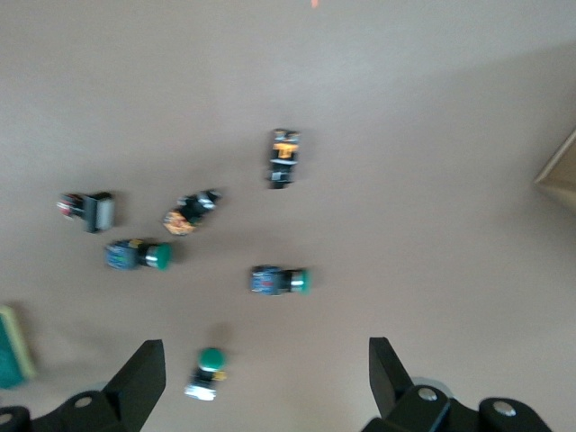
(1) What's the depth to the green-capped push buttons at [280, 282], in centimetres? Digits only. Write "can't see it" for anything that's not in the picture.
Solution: 49.1
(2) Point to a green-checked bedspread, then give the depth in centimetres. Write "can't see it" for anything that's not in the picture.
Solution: can't see it
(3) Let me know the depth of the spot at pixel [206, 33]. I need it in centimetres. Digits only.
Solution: 41.9
